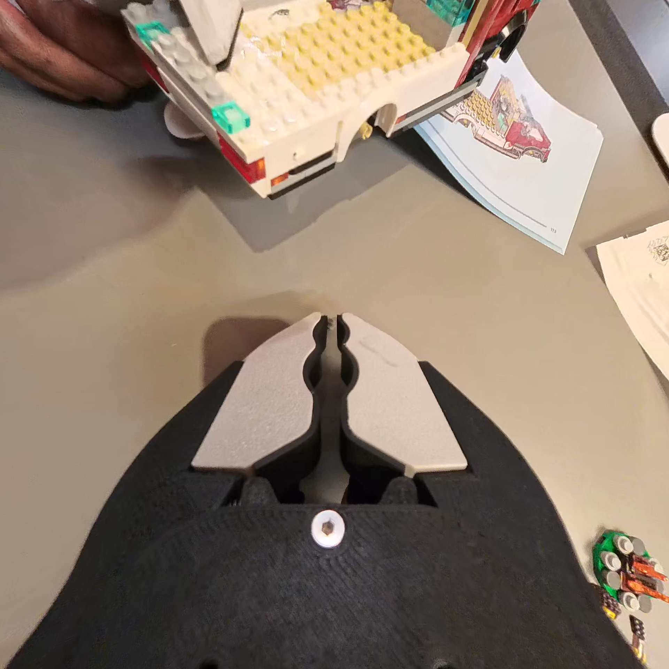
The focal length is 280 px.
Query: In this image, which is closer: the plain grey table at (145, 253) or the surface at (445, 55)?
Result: the surface at (445, 55)
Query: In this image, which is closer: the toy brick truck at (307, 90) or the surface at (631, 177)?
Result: the toy brick truck at (307, 90)
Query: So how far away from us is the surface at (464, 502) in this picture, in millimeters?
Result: around 57 mm
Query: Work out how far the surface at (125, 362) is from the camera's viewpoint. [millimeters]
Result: around 138 mm
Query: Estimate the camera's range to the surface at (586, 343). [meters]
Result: around 0.178 m
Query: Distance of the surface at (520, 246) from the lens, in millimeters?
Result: around 190 mm
